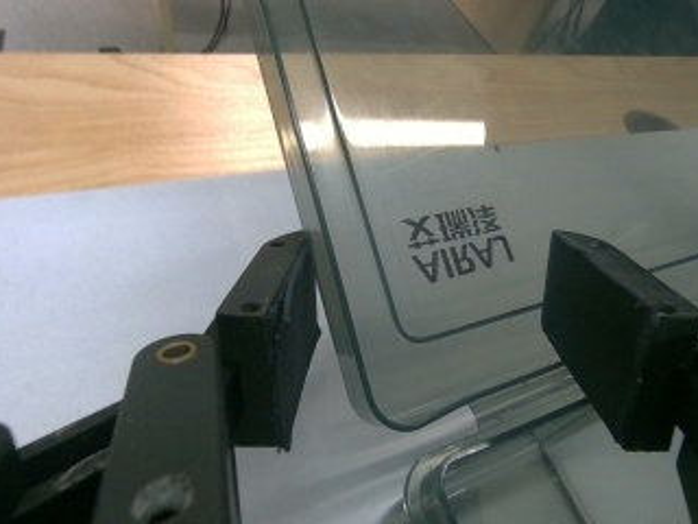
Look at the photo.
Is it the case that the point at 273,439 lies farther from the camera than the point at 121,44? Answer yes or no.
No.
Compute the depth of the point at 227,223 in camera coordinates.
14.3 centimeters.
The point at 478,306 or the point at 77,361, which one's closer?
The point at 77,361.
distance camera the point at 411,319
12.5 centimeters.
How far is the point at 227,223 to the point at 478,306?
7.8 centimeters.
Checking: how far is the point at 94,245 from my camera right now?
13.0 centimeters.
